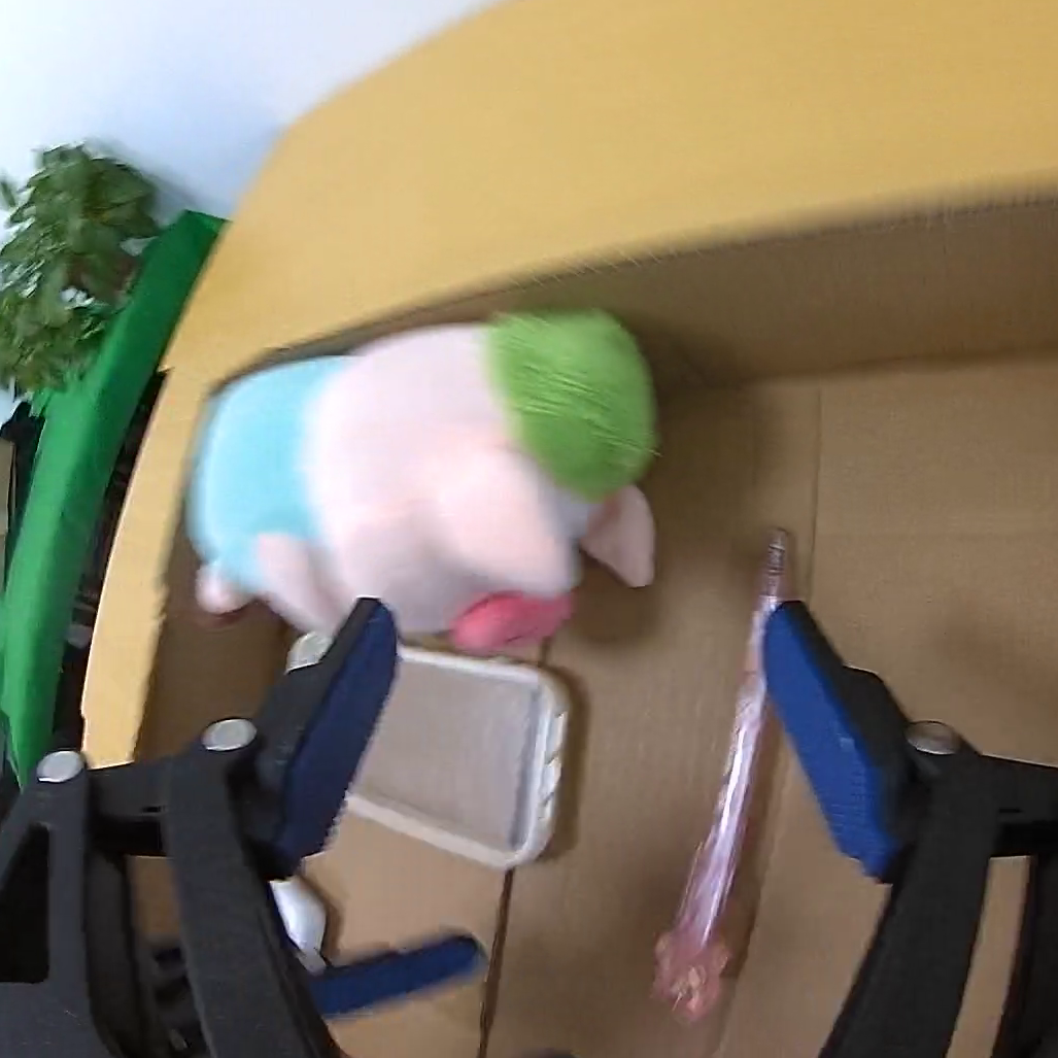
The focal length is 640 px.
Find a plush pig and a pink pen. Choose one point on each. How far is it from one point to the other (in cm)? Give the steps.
Plush pig: at (435, 475), depth ≈ 15.8 cm
Pink pen: at (692, 954), depth ≈ 14.9 cm
Gap across the image ≈ 17.0 cm
Depth gap = 15.8 - 14.9 = 0.9 cm
Straight-line distance = √(gap across the image² + depth gap²) = √(17.0² + 0.9²) = 17.0 cm
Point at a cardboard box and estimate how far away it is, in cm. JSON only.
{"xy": [1008, 279], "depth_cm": 13.4}
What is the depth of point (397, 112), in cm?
54.1
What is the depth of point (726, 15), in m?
0.34
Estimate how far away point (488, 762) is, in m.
0.21
